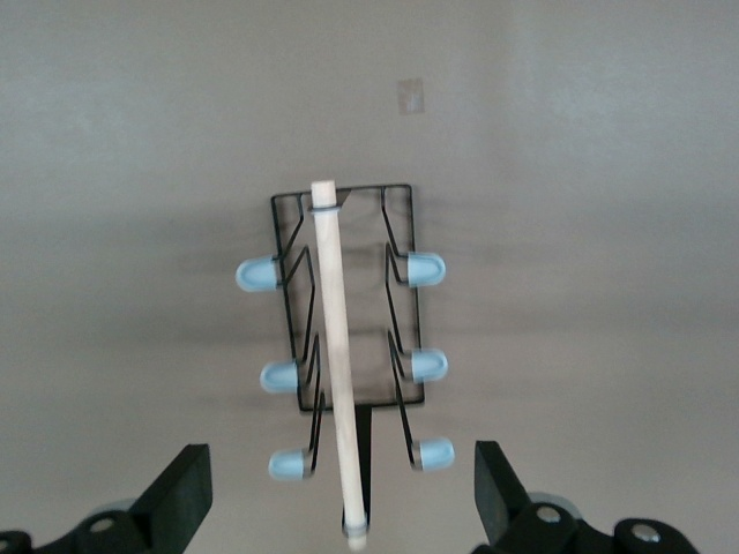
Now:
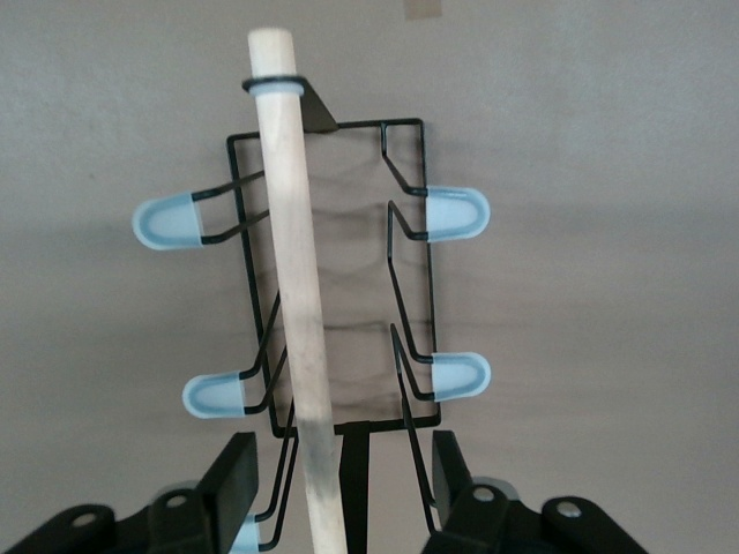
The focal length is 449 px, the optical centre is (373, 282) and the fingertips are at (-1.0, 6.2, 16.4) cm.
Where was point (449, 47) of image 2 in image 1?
[430, 134]
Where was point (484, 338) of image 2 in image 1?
[455, 338]
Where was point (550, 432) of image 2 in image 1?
[501, 407]
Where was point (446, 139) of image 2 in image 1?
[428, 196]
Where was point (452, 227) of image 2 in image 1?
[423, 278]
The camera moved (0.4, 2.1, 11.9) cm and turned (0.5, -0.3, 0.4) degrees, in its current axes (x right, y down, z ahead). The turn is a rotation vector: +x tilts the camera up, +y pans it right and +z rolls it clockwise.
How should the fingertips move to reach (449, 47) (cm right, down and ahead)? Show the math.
Match in image 1: (430, 134)
Lens distortion: small
Corrected for the turn = (430, 134) rotated by (-0.5, 0.3, -0.4) degrees = (431, 138)
Parallax in y = 138 − 47 = 91 px
Pixels from centre = 138 − 282 = -144 px
Depth = (focal length × move down − pixels from centre × move ahead) ÷ parallax = (449 × 2.1 − (-144) × 11.9) ÷ 91 = (942.9 − (-1713.6)) ÷ 91 = 2656.5 ÷ 91 = 29.2 cm
Right of the camera = (x − centre x) × depth ÷ focal length = (449 − 373) × 29.2 ÷ 449 = 4.9 cm
Down from the camera = (y − centre y) × depth ÷ focal length = (47 − 282) × 29.2 ÷ 449 = -15.3 cm
Offset = (right, down, depth) − fingertips = (4.9, -15.3, 29.2) − (-1.0, 6.2, 16.4) = (5.9, -21.5, 12.8) cm
Would closing now pinch that exact spot? no
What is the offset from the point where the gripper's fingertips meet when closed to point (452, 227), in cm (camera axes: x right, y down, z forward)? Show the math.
Match in image 1: (423, 278)
Lens distortion: small
Corrected for the turn = (423, 278) rotated by (-0.5, 0.3, -0.4) degrees = (425, 282)
Parallax in y = 282 − 227 = 55 px
Pixels from centre = 282 − 282 = 0 px
Depth = (focal length × move down − pixels from centre × move ahead) ÷ parallax = (449 × 2.1 − 0 × 11.9) ÷ 55 = (942.9 − 0) ÷ 55 = 942.9 ÷ 55 = 17.1 cm
Right of the camera = (x − centre x) × depth ÷ focal length = (452 − 373) × 17.1 ÷ 449 = 3.0 cm
Down from the camera = (y − centre y) × depth ÷ focal length = (227 − 282) × 17.1 ÷ 449 = -2.1 cm
Offset = (right, down, depth) − fingertips = (3.0, -2.1, 17.1) − (-1.0, 6.2, 16.4) = (4.0, -8.3, 0.7) cm
Would closing now pinch that exact spot? no
